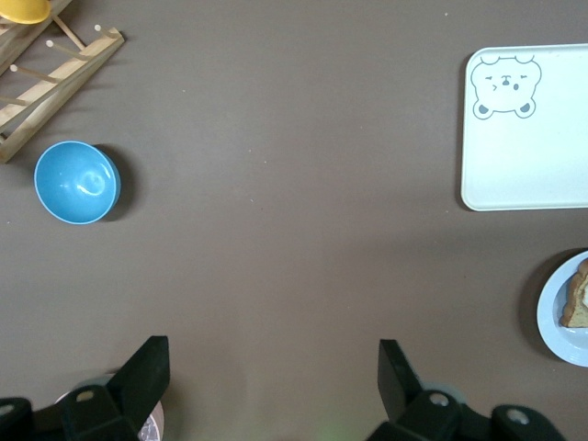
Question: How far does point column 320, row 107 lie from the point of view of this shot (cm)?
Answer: around 60.1 centimeters

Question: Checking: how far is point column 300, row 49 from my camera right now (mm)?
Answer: around 586 millimeters

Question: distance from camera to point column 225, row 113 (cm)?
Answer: around 60.4 centimeters

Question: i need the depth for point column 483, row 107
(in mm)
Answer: around 596 millimeters

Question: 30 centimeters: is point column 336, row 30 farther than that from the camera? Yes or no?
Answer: yes

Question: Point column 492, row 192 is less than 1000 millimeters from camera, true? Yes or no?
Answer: yes

